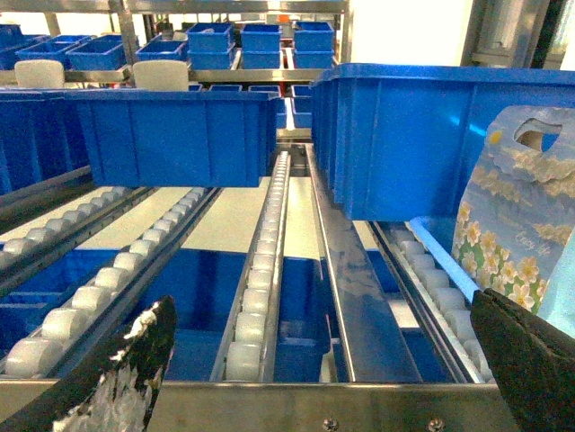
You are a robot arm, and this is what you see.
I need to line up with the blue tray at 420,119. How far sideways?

right 5.0in

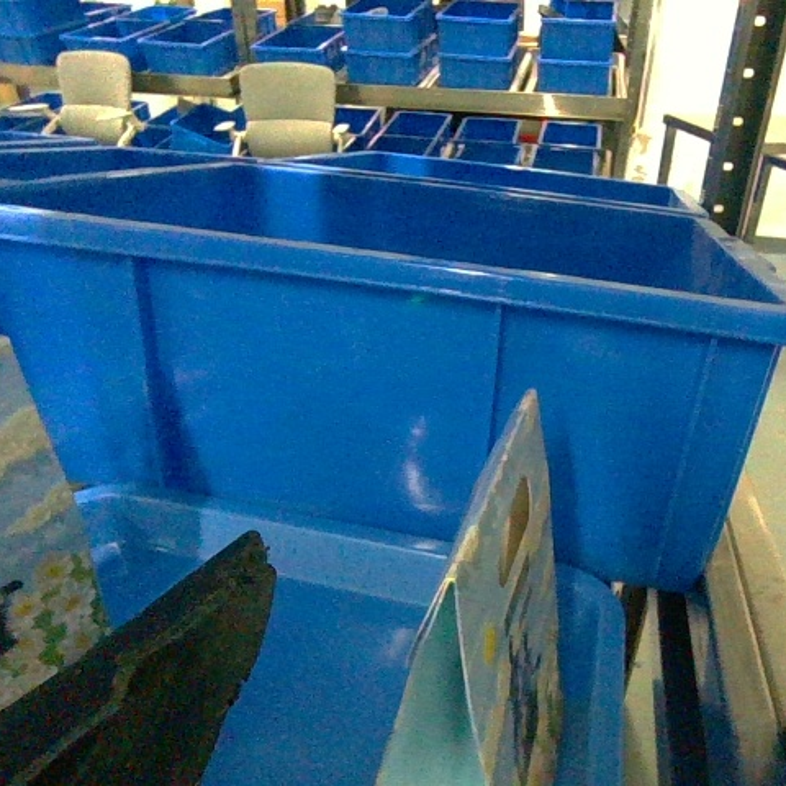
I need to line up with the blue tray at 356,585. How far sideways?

left 3.3in

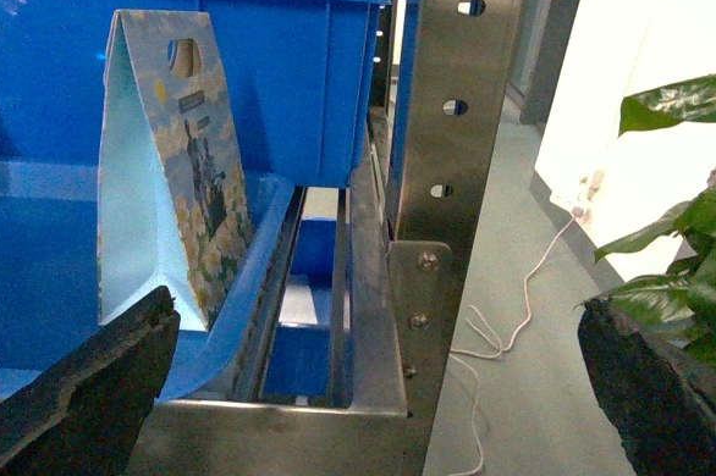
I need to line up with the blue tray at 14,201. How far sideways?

left 11.0in

